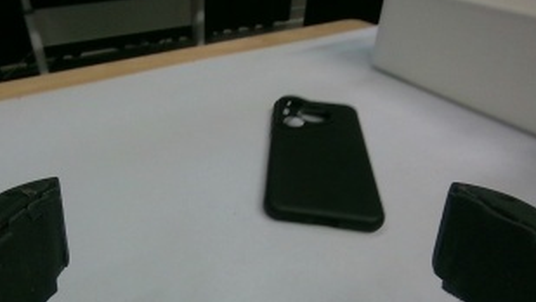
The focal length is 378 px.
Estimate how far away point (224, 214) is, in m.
0.25
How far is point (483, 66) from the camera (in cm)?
35.2
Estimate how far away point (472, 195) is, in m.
0.08
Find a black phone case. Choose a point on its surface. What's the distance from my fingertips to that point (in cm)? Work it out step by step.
Where the fingertips would meet: pixel (247, 206), depth ~ 11.4 cm
Black phone case: pixel (321, 162), depth ~ 28.1 cm
Forward = object depth - fingertip depth = 28.1 - 11.4 = 16.7 cm
Right of the fingertips ~ 7.0 cm
Down from the fingertips ~ -2.1 cm
Straight-line distance = sqrt(forward**2 + right**2 + down**2) = sqrt(16.7**2 + 7.0**2 + (-2.1)**2) = 18.2 cm
